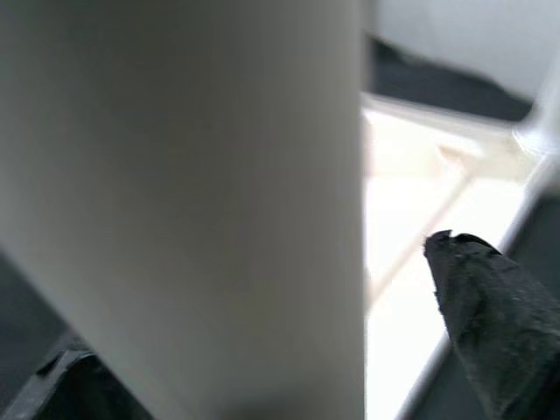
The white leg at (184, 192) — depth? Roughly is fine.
I'd estimate 2 in.

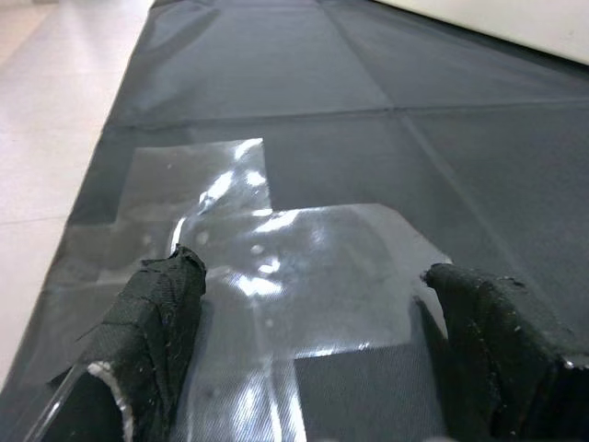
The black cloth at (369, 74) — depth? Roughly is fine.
I'd estimate 9 in.

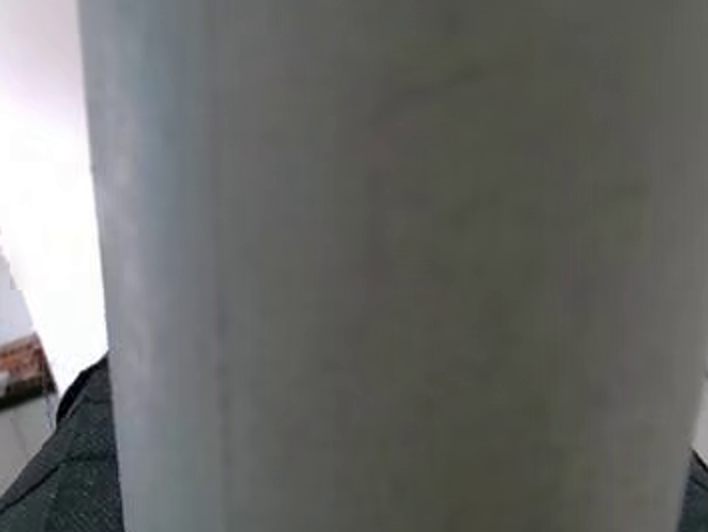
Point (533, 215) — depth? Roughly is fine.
I'd estimate 2 in.

